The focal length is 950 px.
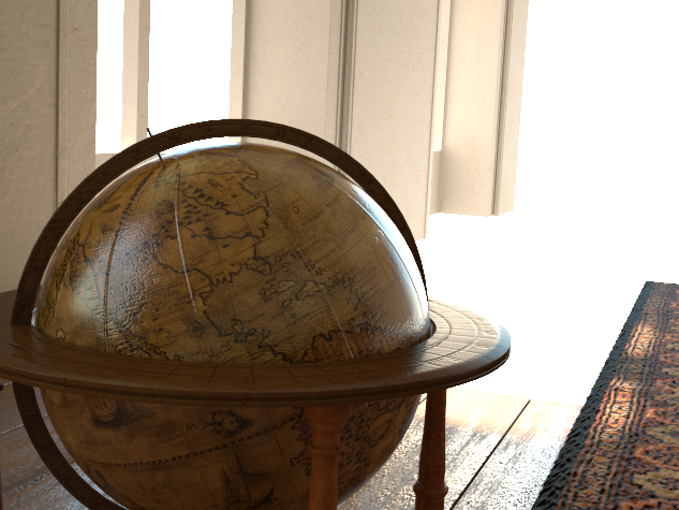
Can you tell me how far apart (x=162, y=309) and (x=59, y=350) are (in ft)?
0.70

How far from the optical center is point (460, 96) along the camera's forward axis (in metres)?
17.0

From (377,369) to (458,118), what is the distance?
51.4ft

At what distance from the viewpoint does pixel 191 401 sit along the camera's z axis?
1.62m

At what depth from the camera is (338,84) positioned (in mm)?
9827

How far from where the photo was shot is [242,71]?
9794mm

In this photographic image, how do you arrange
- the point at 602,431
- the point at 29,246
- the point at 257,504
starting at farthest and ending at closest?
1. the point at 29,246
2. the point at 602,431
3. the point at 257,504

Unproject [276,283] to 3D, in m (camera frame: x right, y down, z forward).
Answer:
(-0.12, 0.06, 1.84)

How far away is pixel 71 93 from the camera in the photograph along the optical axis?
581 cm

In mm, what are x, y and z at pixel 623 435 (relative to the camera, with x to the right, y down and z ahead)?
(1383, 877, 4604)

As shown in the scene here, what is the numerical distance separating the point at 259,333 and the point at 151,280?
233 millimetres

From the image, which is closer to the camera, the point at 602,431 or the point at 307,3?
the point at 602,431

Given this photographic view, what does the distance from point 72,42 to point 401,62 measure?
20.4 ft

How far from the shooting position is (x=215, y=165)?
6.58ft

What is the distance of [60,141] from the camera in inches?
220

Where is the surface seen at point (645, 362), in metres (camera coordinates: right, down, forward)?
(1.99, 0.70, 6.17)

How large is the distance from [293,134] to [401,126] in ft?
31.3

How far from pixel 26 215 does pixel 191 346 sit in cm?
391

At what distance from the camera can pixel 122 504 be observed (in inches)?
81.3

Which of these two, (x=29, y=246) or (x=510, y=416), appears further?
(x=29, y=246)

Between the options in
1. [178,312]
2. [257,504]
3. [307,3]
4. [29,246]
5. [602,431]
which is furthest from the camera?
[307,3]

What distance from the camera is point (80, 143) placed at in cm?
595
